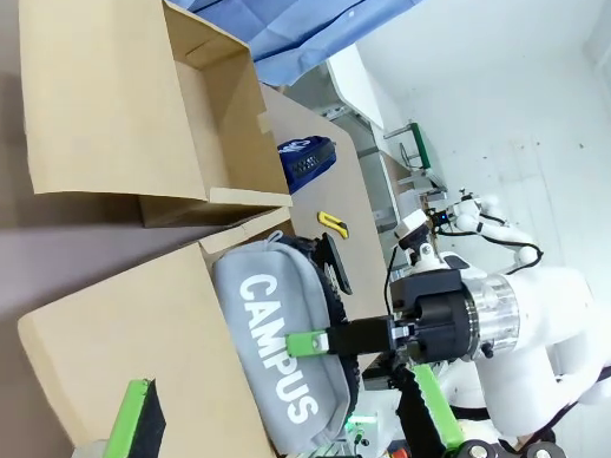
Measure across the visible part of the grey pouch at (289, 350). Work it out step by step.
Real span ≈ 20.9 cm
Endpoints: (254, 243), (321, 444)
Span in pixels = √((321 − 254)² + (444 − 243)²) = 212 px
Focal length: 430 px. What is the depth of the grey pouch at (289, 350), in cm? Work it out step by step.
Distance = focal length × real span / span in pixels = 430 × 20.9 / 212 = 42.4 cm
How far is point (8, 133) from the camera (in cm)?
31.0
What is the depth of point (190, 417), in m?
0.29
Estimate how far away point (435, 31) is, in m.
2.31
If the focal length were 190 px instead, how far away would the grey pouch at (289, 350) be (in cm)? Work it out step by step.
Distance = focal length × real span / span in pixels = 190 × 20.9 / 212 = 18.7 cm
